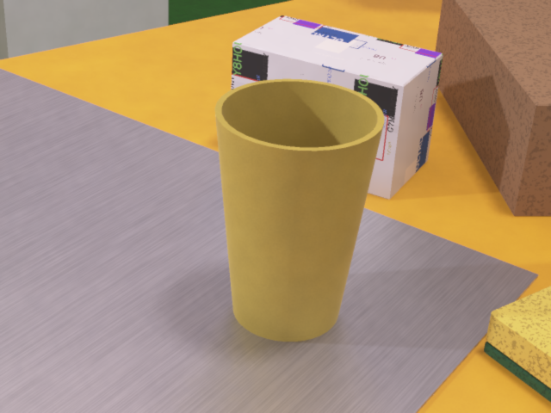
Please tell me the depth of the cup at <294, 199> as seen from the camera.
A: 118 millimeters B: 427 millimeters C: 224 millimeters D: 812 millimeters
B
Guess how far the spot at <548, 377> is from the lens.
A: 171 millimeters B: 721 millimeters C: 276 millimeters D: 446 millimeters
D
Distance from the cup at <294, 199> to the spot at <276, 86>?
A: 73 millimeters B: 33 millimeters C: 15 millimeters D: 7 millimeters
A
